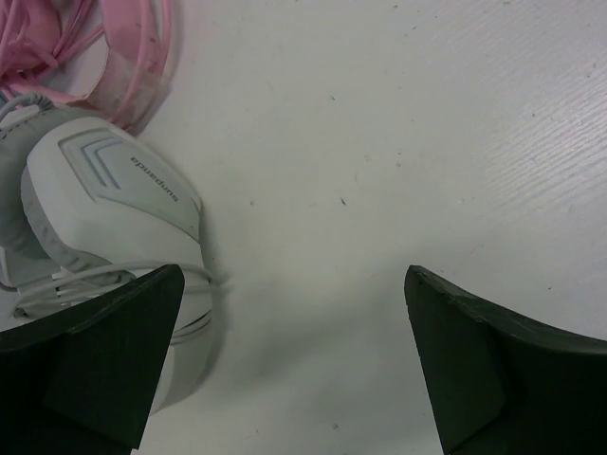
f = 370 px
Question: How far is the grey-white headset near (114, 190) from me, looking through this camera, in centimetres?
Answer: 20.6

Question: Compute the depth of pixel (508, 269) in camera coordinates. Give it in centimetres.
Answer: 18.4

Question: How far is pixel (446, 90) from where the picture was taken, in centimetres?
Answer: 19.5

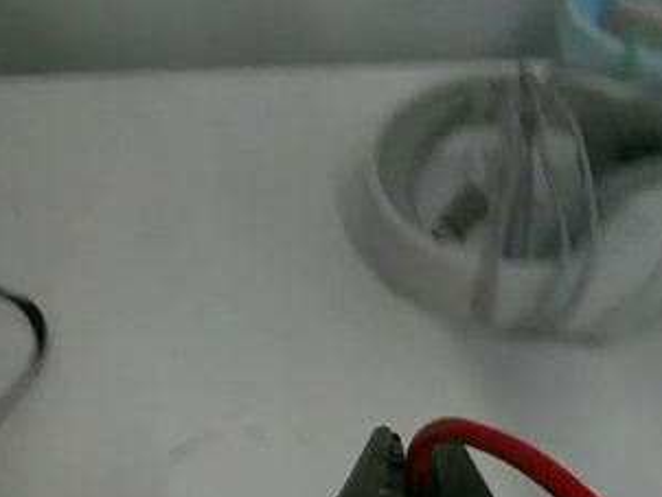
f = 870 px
Question: How far is pixel (358, 77) from me, looking through this camera, in centimetres?
Answer: 57.3

Question: Compute the depth of pixel (606, 454) in camera coordinates. Give it in centimetres.
Answer: 40.5

Question: How far is pixel (88, 491) from where the picture was taken, in centimetres?
Answer: 35.8

